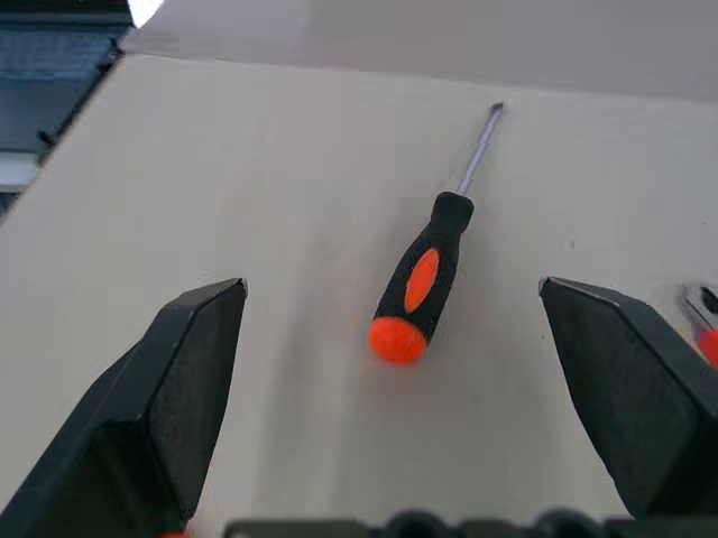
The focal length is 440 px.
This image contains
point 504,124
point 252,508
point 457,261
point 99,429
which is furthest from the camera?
point 504,124

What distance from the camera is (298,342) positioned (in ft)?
0.605

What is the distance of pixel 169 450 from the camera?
2.51 inches

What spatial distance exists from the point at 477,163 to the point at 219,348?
0.670 feet

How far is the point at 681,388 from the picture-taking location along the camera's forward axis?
0.061 meters

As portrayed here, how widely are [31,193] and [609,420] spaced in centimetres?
27.9

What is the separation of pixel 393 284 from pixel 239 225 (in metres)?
0.086

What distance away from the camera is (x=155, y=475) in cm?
6.2

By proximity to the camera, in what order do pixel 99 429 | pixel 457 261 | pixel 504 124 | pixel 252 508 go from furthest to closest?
pixel 504 124 > pixel 457 261 > pixel 252 508 > pixel 99 429

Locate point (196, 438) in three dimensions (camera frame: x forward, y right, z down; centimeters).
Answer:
(7.2, -2.6, 2.7)

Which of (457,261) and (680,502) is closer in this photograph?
(680,502)

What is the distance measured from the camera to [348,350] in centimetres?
18.2

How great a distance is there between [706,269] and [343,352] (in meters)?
0.177

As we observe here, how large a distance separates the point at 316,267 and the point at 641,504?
15.8 centimetres

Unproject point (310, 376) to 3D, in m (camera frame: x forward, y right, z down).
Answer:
(0.176, -0.018, 0.041)

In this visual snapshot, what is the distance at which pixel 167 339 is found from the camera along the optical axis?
0.226ft

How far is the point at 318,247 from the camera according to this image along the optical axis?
0.705 ft

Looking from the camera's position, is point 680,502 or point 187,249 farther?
point 187,249

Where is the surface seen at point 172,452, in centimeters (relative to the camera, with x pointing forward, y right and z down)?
(6.4, -2.7, 2.6)

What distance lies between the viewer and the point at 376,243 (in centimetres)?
21.6

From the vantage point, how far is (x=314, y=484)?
15.2cm

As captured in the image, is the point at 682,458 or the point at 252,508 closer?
the point at 682,458

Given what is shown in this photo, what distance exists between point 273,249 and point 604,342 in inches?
6.32
